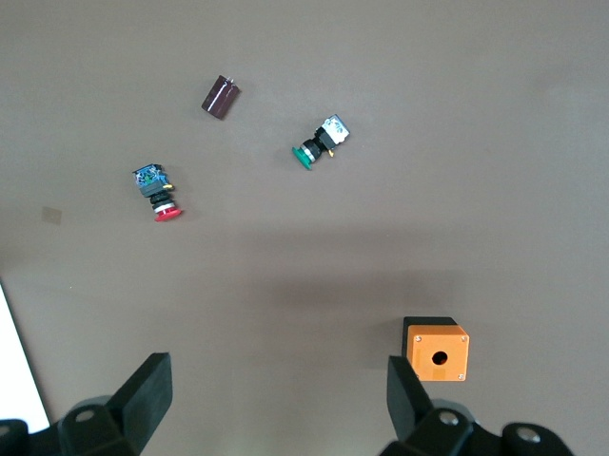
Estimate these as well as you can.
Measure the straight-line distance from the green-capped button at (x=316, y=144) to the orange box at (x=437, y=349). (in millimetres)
It comes to 331 millimetres.
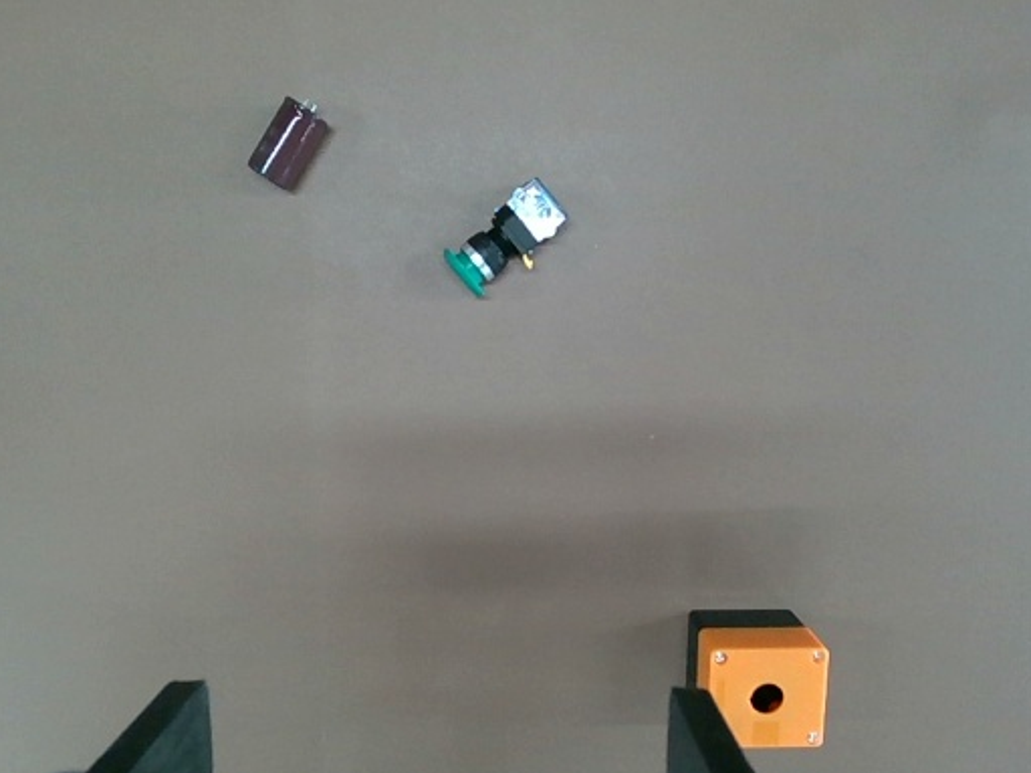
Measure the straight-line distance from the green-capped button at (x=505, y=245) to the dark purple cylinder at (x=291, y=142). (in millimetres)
It comes to 150 millimetres.
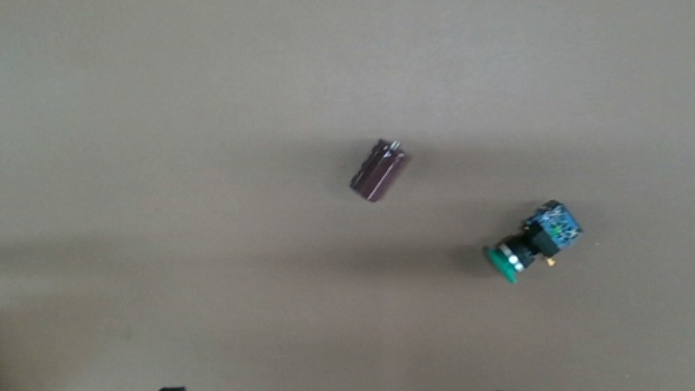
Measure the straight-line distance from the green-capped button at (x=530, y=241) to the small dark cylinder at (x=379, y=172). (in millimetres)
It comes to 147 millimetres.
